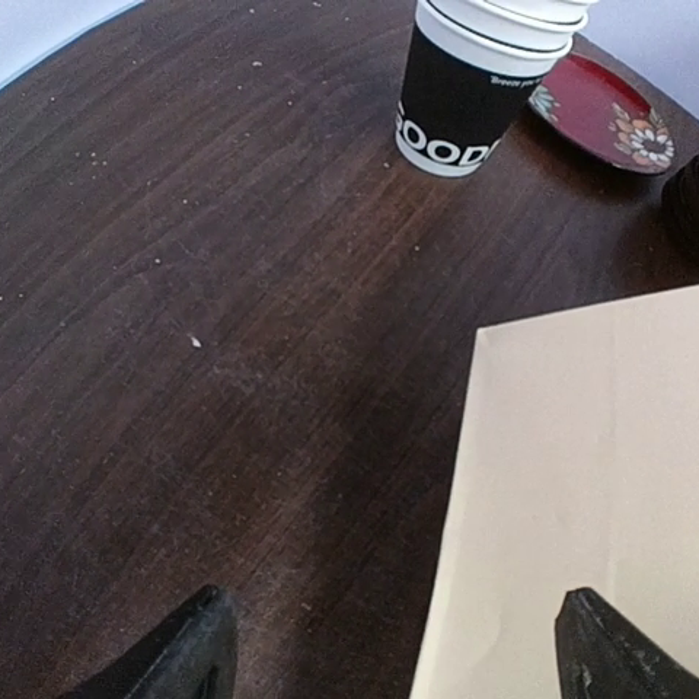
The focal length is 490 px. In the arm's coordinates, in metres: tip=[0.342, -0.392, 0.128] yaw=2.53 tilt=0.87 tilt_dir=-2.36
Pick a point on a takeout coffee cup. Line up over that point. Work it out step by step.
Takeout coffee cup: pixel (469, 83)
Where the gripper would land: (343, 593)
Offset right in the image ≈ 0.043 m
Offset up in the image ≈ 0.232 m
Image right, in the arm's axes = (cos(yaw), sin(yaw)) = (cos(2.53), sin(2.53)) = (-0.819, 0.574)
Image up, in the arm's axes = (-sin(yaw), cos(yaw)) = (-0.574, -0.819)
Move = offset right · image right + offset up · image up = 0.043 · (-0.819, 0.574) + 0.232 · (-0.574, -0.819) = (-0.168, -0.165) m
Goal = tip + move = (0.342, -0.392) + (-0.168, -0.165) = (0.174, -0.557) m
Distance to move = √((-0.168)² + (-0.165)²) = 0.235 m
Lined up before the move (within 0.02 m)? 0.235 ≥ 0.02, so no
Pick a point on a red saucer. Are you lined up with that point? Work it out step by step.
Red saucer: pixel (589, 102)
Where the gripper would land: (343, 593)
Offset right in the image ≈ 0.190 m
Offset up in the image ≈ 0.369 m
Image right, in the arm's axes = (cos(yaw), sin(yaw)) = (cos(2.53), sin(2.53)) = (-0.819, 0.574)
Image up, in the arm's axes = (-sin(yaw), cos(yaw)) = (-0.574, -0.819)
Move = offset right · image right + offset up · image up = 0.190 · (-0.819, 0.574) + 0.369 · (-0.574, -0.819) = (-0.367, -0.193) m
Goal = tip + move = (0.342, -0.392) + (-0.367, -0.193) = (-0.025, -0.585) m
Distance to move = √((-0.367)² + (-0.193)²) = 0.415 m
Lined up (within 0.02 m)? 0.415 ≥ 0.02, so no
